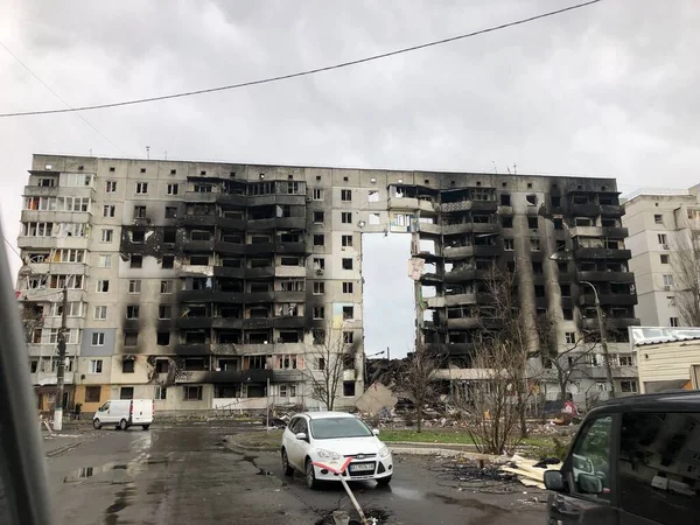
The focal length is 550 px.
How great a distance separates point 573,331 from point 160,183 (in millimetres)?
53237

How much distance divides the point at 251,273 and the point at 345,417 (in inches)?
2030

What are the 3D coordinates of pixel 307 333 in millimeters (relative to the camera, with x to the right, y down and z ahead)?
(-4876, 8082, 63031)

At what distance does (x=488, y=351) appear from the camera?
65.0ft

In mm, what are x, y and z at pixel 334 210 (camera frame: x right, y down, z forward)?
(-1949, -6425, 68125)

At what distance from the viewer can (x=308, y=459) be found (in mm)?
12141

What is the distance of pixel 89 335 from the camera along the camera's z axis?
197 ft

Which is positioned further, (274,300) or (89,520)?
(274,300)

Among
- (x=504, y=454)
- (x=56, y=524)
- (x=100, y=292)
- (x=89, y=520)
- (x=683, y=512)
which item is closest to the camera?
(x=56, y=524)

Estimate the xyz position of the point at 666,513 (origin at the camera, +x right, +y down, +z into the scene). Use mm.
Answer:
(1913, 1518, 3324)

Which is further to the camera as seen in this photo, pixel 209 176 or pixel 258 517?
pixel 209 176

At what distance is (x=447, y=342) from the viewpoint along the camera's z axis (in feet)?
210

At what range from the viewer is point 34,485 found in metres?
1.35

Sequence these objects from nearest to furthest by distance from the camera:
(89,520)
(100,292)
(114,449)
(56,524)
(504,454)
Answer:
(56,524) → (89,520) → (504,454) → (114,449) → (100,292)

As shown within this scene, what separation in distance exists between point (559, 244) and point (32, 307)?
201ft

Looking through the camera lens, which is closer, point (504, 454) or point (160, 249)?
point (504, 454)

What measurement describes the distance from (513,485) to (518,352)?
7.69m

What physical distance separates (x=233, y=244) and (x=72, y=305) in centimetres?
1836

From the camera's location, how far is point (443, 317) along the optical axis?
65.9m

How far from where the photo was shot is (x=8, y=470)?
127 centimetres

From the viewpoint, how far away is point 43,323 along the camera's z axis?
56.3 metres

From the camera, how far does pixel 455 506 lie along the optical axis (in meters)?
9.98

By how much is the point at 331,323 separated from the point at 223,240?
16491mm
